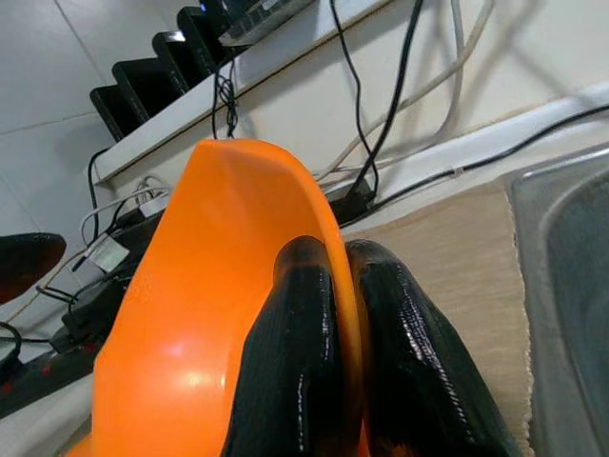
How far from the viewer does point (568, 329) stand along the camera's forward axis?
0.634ft

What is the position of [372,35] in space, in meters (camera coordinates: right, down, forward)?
(0.078, -0.214, 0.429)

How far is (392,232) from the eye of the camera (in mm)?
365

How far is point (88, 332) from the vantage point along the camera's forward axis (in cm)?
44.5

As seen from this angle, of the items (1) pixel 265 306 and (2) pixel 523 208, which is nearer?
(1) pixel 265 306

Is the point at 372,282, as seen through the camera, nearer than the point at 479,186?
Yes

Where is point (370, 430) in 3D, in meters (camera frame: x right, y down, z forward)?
(0.011, 0.034, 0.063)

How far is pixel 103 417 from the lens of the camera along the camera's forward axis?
0.191 meters

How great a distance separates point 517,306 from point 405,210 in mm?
225

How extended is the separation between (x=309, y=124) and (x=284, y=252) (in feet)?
1.462

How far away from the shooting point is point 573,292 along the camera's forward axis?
0.790 ft

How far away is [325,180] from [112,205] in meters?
0.415

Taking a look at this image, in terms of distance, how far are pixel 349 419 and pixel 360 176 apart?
0.387m

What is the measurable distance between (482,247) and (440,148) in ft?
0.720

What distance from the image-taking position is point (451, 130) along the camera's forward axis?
44.0 centimetres

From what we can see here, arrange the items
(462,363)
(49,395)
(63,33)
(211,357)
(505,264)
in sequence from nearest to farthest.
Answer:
1. (462,363)
2. (211,357)
3. (505,264)
4. (49,395)
5. (63,33)

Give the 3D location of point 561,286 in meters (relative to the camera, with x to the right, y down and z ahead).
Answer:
(0.155, 0.037, 0.227)

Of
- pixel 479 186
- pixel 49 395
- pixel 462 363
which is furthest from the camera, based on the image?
pixel 49 395

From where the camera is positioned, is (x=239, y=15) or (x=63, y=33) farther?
(x=63, y=33)

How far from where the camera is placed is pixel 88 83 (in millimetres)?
800

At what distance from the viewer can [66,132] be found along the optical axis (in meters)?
0.741

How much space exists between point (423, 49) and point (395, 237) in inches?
8.63

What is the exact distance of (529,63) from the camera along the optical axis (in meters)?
0.382
